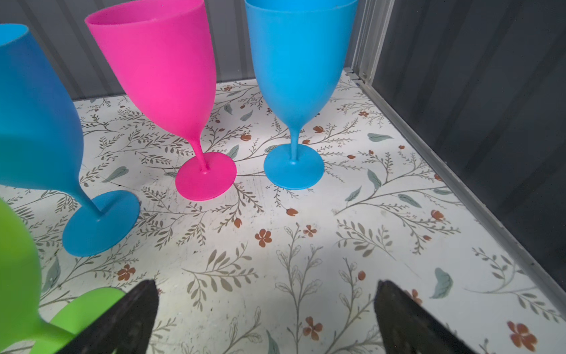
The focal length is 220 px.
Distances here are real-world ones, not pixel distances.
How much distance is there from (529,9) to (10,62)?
414 mm

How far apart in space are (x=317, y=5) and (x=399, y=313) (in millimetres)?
215

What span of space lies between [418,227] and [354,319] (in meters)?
0.11

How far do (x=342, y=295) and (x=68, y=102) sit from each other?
25.3cm

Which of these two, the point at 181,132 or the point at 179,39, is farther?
the point at 181,132

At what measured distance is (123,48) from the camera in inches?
5.17

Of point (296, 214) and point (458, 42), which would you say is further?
point (458, 42)

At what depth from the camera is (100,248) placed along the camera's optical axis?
0.684 ft

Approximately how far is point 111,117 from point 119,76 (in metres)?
0.26

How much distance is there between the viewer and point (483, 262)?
0.21 metres

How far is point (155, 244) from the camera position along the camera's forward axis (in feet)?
0.70

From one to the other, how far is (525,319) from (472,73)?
0.25 metres

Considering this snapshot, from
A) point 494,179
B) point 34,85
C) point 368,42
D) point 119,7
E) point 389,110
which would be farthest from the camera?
point 368,42

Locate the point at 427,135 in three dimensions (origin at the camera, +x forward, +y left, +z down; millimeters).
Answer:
(375, -229, -63)

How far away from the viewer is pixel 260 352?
0.17m

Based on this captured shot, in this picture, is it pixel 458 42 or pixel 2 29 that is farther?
pixel 458 42

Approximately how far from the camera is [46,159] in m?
0.14

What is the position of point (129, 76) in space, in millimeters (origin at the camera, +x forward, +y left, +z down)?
(147, 108, -66)

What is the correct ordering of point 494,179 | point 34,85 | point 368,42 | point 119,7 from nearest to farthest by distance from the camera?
point 34,85, point 119,7, point 494,179, point 368,42

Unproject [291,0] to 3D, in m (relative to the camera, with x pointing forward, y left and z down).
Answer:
(0.192, -0.007, -0.146)

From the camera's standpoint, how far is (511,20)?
24.2 centimetres

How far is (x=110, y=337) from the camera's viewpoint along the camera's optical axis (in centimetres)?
6.6

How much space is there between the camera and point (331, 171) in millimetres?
277
